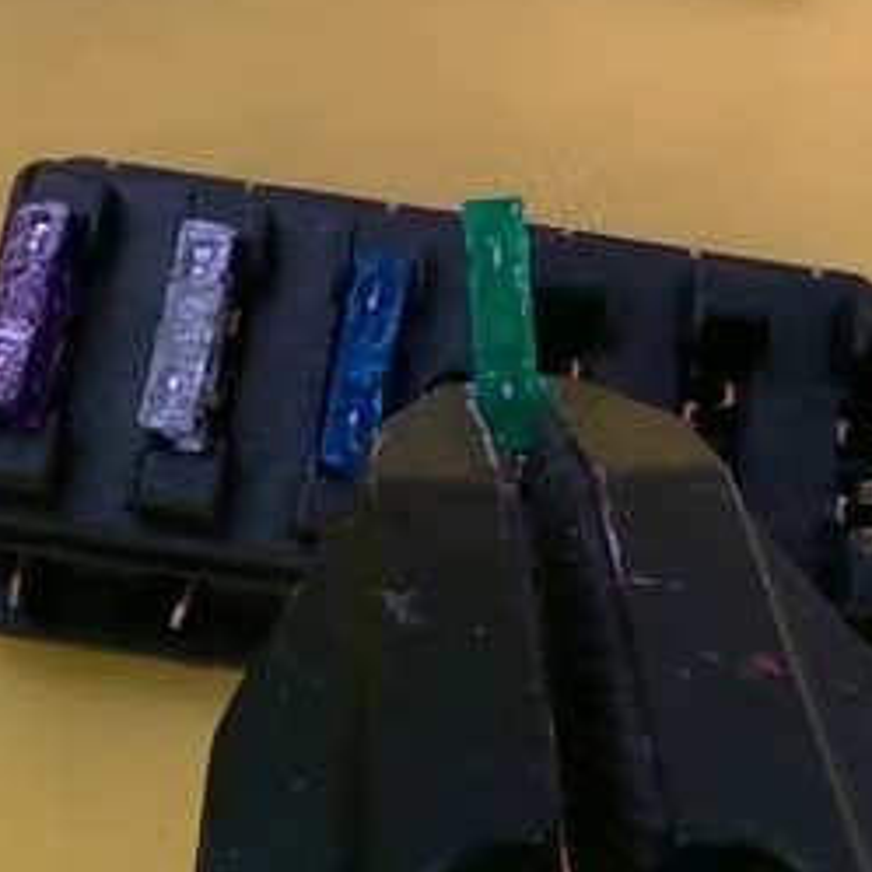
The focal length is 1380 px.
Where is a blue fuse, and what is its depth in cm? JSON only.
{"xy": [372, 355], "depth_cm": 12.0}
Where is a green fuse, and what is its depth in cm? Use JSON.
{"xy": [495, 320], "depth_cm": 10.1}
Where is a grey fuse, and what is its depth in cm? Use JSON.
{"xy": [190, 334], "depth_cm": 11.9}
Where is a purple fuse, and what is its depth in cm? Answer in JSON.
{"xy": [26, 320], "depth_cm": 11.8}
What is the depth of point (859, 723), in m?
0.07
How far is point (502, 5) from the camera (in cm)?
17.1
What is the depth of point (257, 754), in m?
0.07
